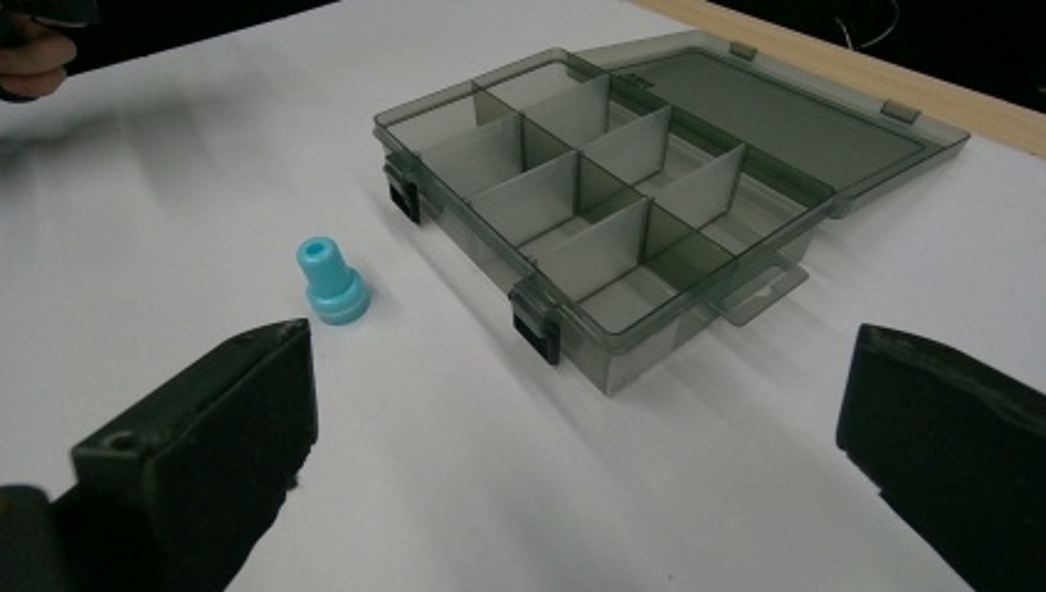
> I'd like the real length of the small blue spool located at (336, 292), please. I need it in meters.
0.040
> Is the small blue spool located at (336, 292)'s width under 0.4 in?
no
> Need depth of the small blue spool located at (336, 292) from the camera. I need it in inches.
9.5
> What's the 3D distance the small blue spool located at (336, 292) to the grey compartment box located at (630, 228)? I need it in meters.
0.134
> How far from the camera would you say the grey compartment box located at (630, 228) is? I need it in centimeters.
23.7
